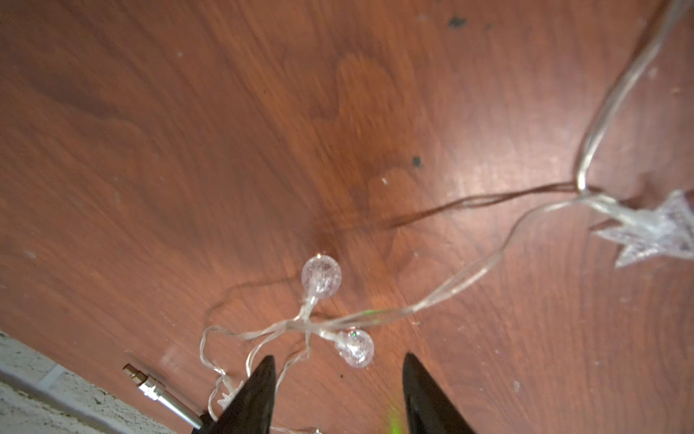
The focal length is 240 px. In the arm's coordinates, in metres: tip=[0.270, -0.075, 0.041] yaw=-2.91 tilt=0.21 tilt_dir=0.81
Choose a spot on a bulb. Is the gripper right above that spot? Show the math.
Bulb: pixel (355, 342)
Spot straight below the gripper: (352, 300)
Error right in the image ~ 0.002 m
Error up in the image ~ -0.030 m
Image right, in the arm's axes = (cos(yaw), sin(yaw)) = (cos(-2.91), sin(-2.91)) = (-0.973, -0.230)
Image up, in the arm's axes = (-sin(yaw), cos(yaw)) = (0.230, -0.973)
Move = error right * image right + error up * image up = 0.002 * (-0.973, -0.230) + (-0.030) * (0.230, -0.973) = (-0.009, 0.029) m
Target = tip + move = (0.270, -0.075) + (-0.009, 0.029) = (0.261, -0.046) m
Length of the move = sqrt((-0.009)**2 + 0.029**2) = 0.030 m
Lined up (within 0.02 m)? 0.030 >= 0.02, so no
